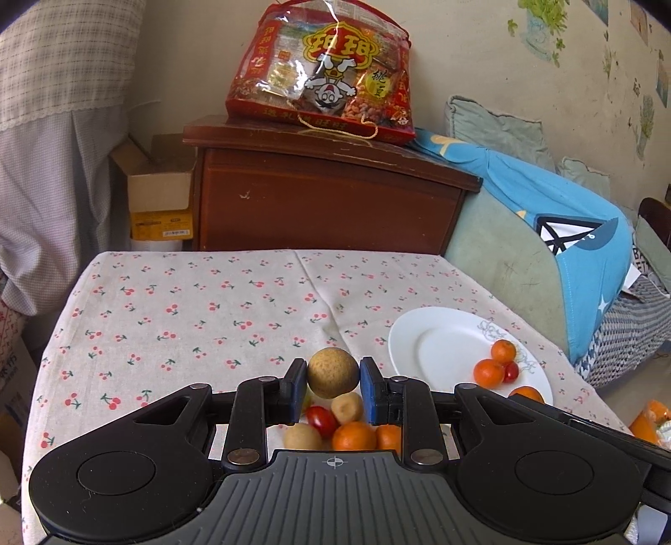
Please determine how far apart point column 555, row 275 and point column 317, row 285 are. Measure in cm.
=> 33.3 cm
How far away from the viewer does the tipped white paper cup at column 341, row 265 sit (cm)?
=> not found
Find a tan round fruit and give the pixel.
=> column 334, row 372
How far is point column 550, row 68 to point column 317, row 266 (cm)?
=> 120.0 cm
